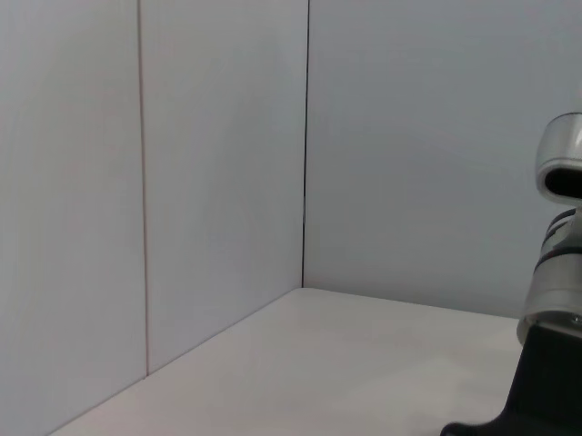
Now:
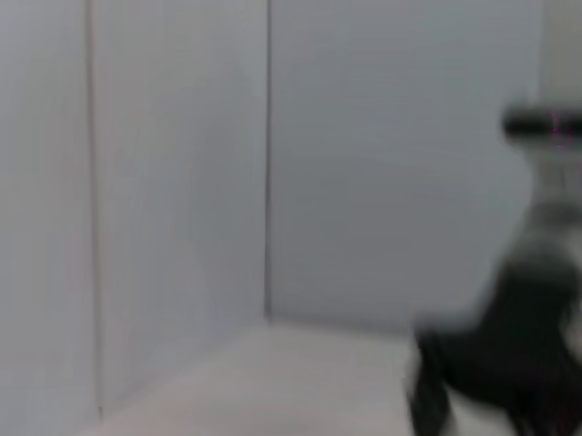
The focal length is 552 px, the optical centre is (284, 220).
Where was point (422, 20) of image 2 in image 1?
[463, 22]
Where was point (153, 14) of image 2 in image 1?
[199, 24]
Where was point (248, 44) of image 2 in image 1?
[288, 49]
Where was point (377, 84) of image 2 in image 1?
[417, 87]
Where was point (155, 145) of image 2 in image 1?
[200, 152]
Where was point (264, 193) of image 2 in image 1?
[302, 195]
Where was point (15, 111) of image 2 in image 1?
[76, 123]
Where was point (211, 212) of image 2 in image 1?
[252, 215]
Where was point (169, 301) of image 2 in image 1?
[213, 302]
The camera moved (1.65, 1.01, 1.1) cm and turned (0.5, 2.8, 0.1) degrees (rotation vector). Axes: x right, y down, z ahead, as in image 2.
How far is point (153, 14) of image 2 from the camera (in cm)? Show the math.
Same point in image 1: (199, 24)
Lens distortion: small
Without the rotation = (199, 24) rotated by (-0.5, -2.8, -0.1) degrees = (171, 28)
Disparity in x = 171 - 153 = 18 px
Pixels from centre = 171 - 284 = -113 px
Depth = (focal length · move right - pixels from centre · move ahead) / disparity = (552 · 1.65 - (-113) · 1.1) / 18 = (910.8 - (-124.3)) / 18 = 1035.1 / 18 = 57.5 cm
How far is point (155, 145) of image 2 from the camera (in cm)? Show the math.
Same point in image 1: (200, 152)
Lens distortion: small
Without the rotation = (200, 152) rotated by (-0.5, -2.8, -0.1) degrees = (172, 156)
Disparity in x = 172 - 155 = 17 px
Pixels from centre = 172 - 284 = -112 px
Depth = (focal length · move right - pixels from centre · move ahead) / disparity = (552 · 1.65 - (-112) · 1.1) / 17 = (910.8 - (-123.2)) / 17 = 1034 / 17 = 60.8 cm
